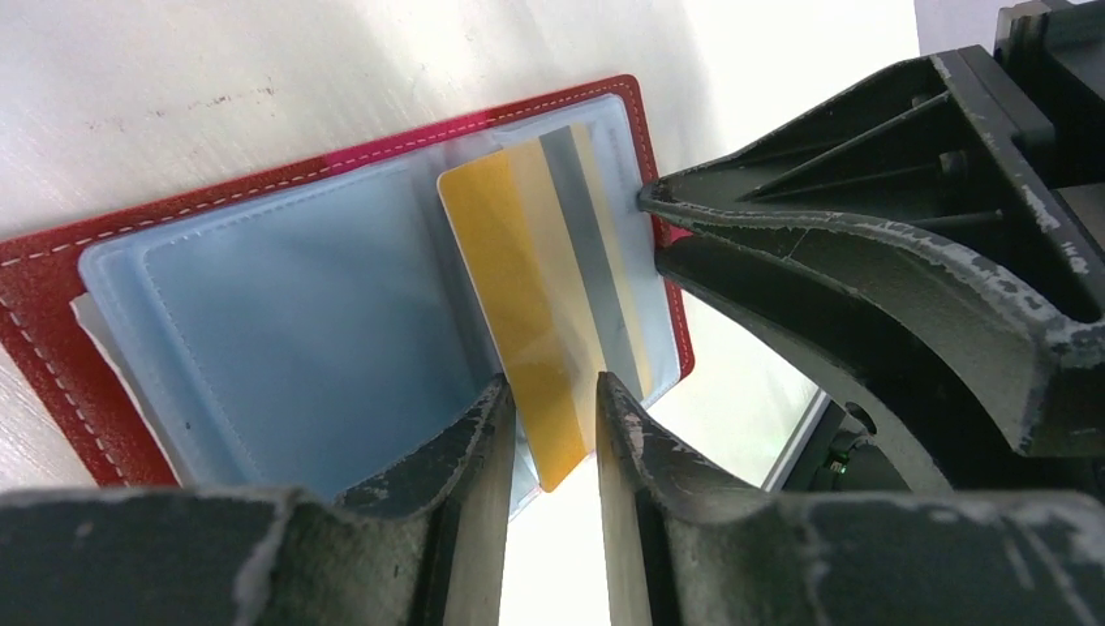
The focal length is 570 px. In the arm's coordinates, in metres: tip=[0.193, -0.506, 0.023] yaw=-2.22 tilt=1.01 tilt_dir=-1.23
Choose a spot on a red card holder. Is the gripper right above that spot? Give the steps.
Red card holder: at (54, 378)
Where the gripper would land: (553, 384)
Gap right in the image: about -0.098 m
Gap up in the image: about 0.013 m
Image right, in the arm's axes = (cos(yaw), sin(yaw)) = (cos(-2.22), sin(-2.22)) = (-0.605, -0.797)
Image up, in the arm's axes = (-sin(yaw), cos(yaw)) = (0.797, -0.605)
Move = gap right * image right + gap up * image up = -0.098 * (-0.605, -0.797) + 0.013 * (0.797, -0.605) = (0.070, 0.070) m
New position = tip + move = (0.193, -0.506) + (0.070, 0.070) = (0.263, -0.436) m
Distance to move = sqrt(0.070^2 + 0.070^2) = 0.099 m
Lined up (within 0.02 m)? 0.099 >= 0.02, so no
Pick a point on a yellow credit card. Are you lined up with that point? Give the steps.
Yellow credit card: at (520, 274)
Where the gripper would land: (553, 384)
Gap right in the image: about -0.011 m
Gap up in the image: about 0.029 m
Image right, in the arm's axes = (cos(yaw), sin(yaw)) = (cos(-2.22), sin(-2.22)) = (-0.605, -0.797)
Image up, in the arm's axes = (-sin(yaw), cos(yaw)) = (0.797, -0.605)
Move = gap right * image right + gap up * image up = -0.011 * (-0.605, -0.797) + 0.029 * (0.797, -0.605) = (0.030, -0.009) m
New position = tip + move = (0.193, -0.506) + (0.030, -0.009) = (0.223, -0.515) m
Distance to move = sqrt(0.030^2 + (-0.009)^2) = 0.031 m
Lined up (within 0.02 m)? 0.031 >= 0.02, so no
